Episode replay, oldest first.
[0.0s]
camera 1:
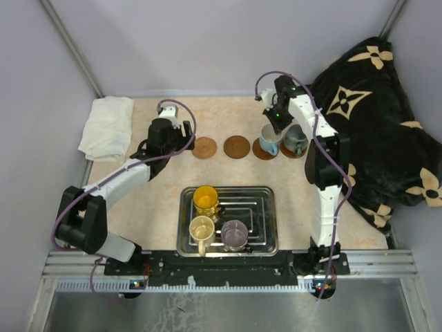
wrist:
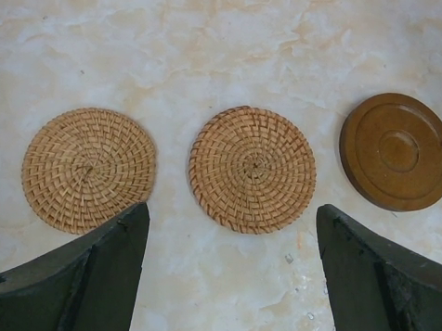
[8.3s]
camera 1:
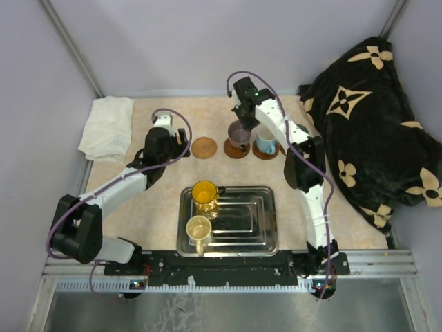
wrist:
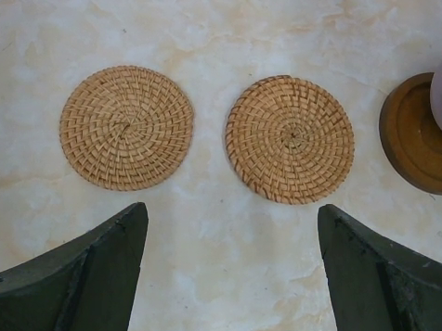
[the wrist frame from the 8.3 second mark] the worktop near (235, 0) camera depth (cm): 32.0
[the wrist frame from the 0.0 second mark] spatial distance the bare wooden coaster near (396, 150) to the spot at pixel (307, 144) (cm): 8.5
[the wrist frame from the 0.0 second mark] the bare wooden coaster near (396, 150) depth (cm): 32.3
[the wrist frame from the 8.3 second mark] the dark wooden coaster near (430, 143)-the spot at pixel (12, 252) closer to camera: spot at pixel (12, 252)
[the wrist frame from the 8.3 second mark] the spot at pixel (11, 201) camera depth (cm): 25.8
